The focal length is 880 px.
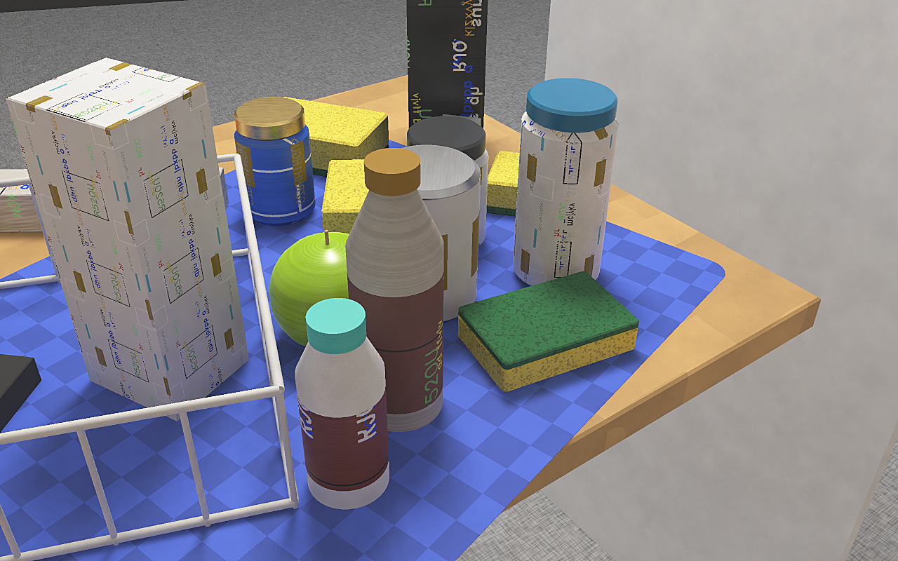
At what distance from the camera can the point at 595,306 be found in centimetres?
60.7

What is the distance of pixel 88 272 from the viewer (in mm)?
511

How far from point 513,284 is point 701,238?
0.576ft

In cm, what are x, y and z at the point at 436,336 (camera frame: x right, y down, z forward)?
(-0.7, 3.3, 51.7)

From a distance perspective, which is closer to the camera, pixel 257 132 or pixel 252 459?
pixel 252 459

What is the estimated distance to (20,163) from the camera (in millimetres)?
2542

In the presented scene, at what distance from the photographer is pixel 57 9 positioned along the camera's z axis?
3670 millimetres

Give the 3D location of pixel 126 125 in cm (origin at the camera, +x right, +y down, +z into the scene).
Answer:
(-16.2, -7.8, 44.3)

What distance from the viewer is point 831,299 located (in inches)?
36.31

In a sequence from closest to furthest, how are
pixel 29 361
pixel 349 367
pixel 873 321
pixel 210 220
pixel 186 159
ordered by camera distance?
1. pixel 349 367
2. pixel 186 159
3. pixel 210 220
4. pixel 29 361
5. pixel 873 321

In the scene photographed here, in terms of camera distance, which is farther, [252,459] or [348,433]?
[252,459]

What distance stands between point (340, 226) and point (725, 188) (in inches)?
19.59

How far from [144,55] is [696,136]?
2737mm

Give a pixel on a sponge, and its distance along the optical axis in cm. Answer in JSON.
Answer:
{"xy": [546, 329], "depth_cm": 58.6}

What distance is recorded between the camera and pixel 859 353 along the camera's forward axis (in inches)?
36.05

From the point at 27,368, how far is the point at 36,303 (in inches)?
4.03

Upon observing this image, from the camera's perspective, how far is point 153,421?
54.8cm

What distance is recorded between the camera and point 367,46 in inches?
131.77
